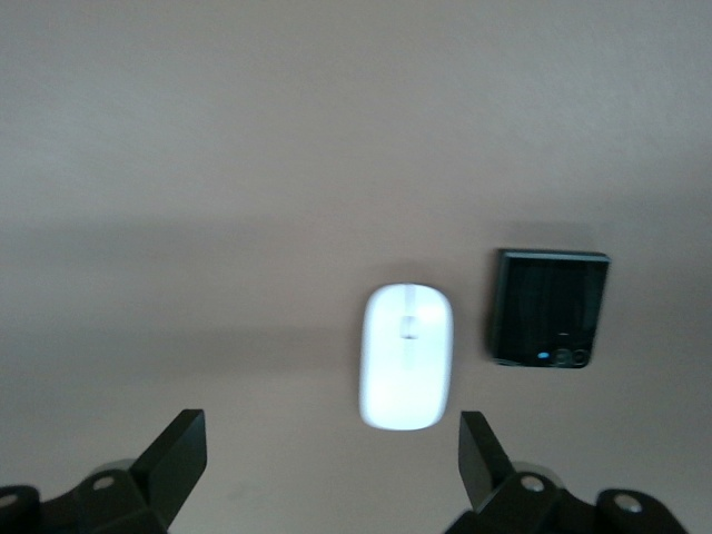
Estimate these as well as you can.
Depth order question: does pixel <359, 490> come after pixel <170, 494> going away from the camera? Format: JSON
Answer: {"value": true}
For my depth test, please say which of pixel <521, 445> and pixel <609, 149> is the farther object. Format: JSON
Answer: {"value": "pixel <521, 445>"}
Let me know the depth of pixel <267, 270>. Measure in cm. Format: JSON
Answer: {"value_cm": 30.3}
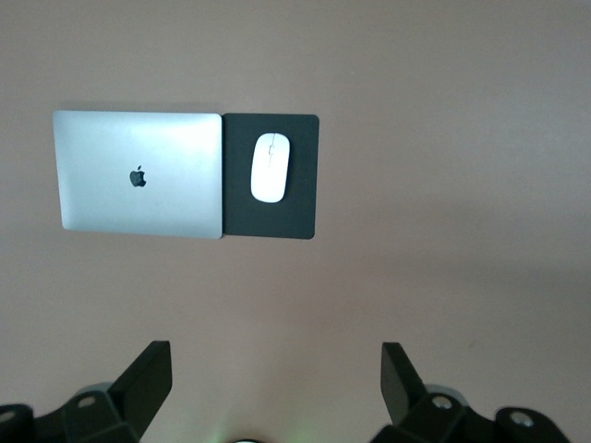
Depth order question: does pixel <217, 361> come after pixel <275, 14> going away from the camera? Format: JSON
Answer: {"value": true}
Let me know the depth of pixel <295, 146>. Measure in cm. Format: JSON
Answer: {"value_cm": 59.4}
